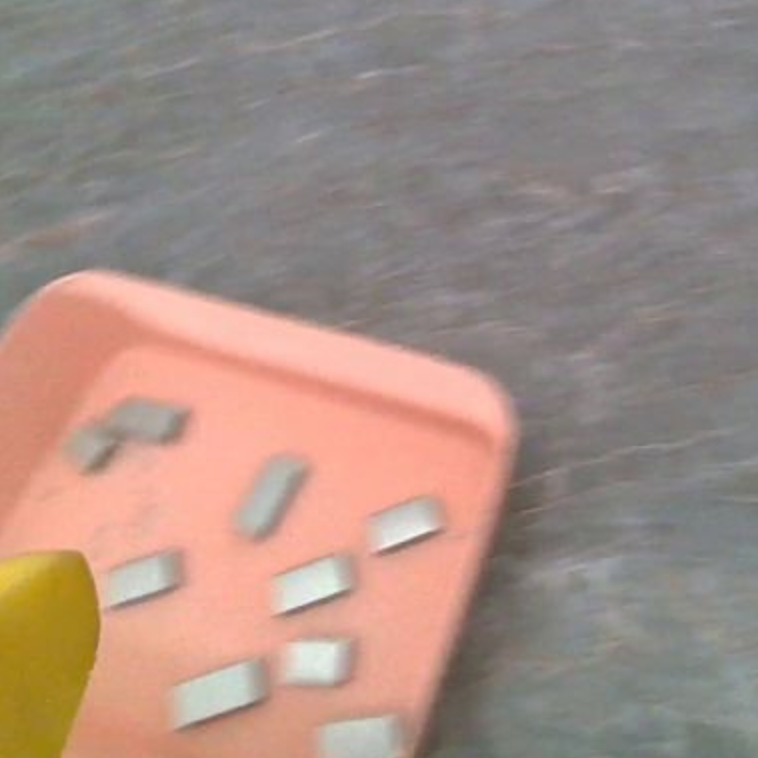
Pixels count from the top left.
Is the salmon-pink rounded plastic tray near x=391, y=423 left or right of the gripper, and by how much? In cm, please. 3.4 centimetres to the left
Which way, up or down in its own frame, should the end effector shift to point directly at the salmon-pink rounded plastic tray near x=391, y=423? down
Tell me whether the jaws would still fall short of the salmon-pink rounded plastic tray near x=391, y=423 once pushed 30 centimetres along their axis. no
